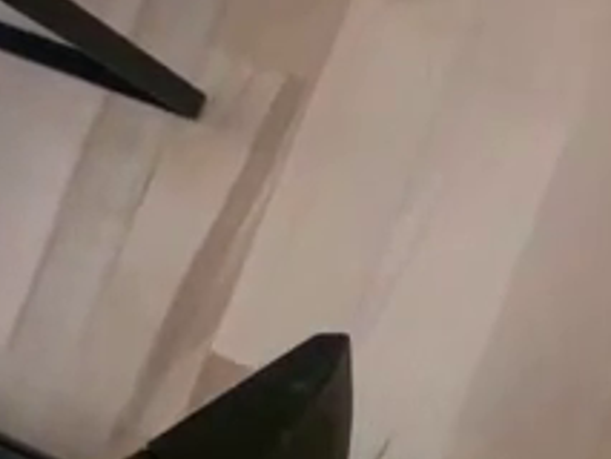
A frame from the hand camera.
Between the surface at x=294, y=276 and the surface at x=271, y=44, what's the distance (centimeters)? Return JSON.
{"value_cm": 8.9}
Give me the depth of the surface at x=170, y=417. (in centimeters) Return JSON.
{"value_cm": 34.9}
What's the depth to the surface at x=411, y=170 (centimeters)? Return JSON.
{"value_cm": 33.5}
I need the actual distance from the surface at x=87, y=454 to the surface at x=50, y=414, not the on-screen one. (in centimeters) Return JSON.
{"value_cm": 2.1}
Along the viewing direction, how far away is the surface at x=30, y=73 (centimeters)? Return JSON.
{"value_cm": 38.3}
